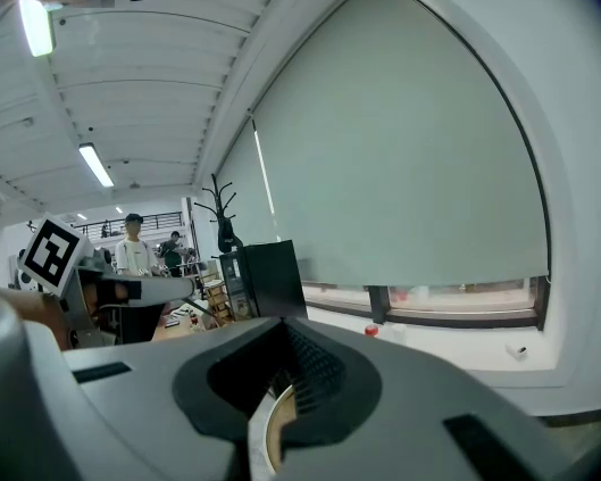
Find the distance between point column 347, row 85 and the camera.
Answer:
822 mm
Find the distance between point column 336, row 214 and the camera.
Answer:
1093 mm
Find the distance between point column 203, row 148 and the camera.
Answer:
2343 mm
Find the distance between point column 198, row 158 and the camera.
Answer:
2730 mm
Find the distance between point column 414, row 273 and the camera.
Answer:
782 mm
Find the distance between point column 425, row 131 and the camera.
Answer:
616 mm
